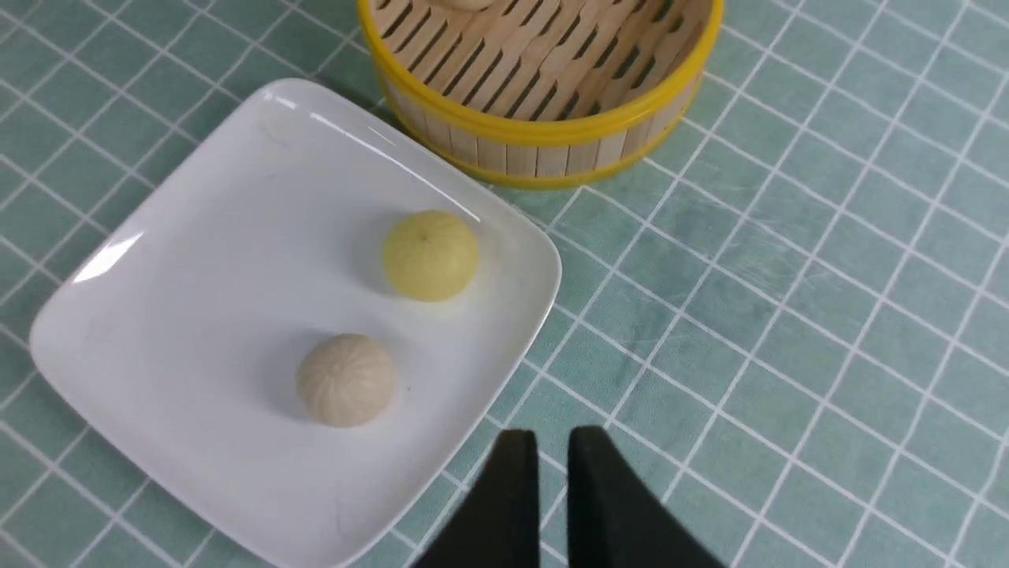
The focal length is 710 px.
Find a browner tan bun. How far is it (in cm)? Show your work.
Pixel: (346, 379)
Edges: (303, 403), (391, 359)
Span in pixels = √((391 − 303)² + (403 − 359)²) = 98 px
Physical span ≈ 5.1 cm
Depth = focal length × physical span ÷ span in pixels = 710 × 5.1 ÷ 98 = 36.9 cm
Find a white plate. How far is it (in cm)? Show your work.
Pixel: (197, 275)
Edges: (161, 486), (434, 156)
Span in pixels = √((434 − 161)² + (486 − 156)²) = 428 px
Physical span ≈ 24.7 cm
Depth = focal length × physical span ÷ span in pixels = 710 × 24.7 ÷ 428 = 41.0 cm
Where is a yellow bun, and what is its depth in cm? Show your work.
Pixel: (429, 254)
Edges: (381, 256), (478, 256)
Span in pixels = 478 − 381 = 97 px
Physical span ≈ 5.6 cm
Depth = focal length × physical span ÷ span in pixels = 710 × 5.6 ÷ 97 = 41.0 cm
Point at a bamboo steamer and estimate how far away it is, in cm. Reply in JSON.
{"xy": [537, 131], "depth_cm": 40.8}
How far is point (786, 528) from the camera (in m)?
0.390
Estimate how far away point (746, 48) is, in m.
0.507
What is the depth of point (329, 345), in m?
0.390
